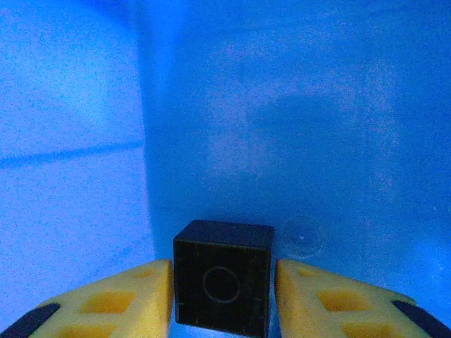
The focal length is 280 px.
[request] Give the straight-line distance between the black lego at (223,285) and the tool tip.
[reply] 0.3in
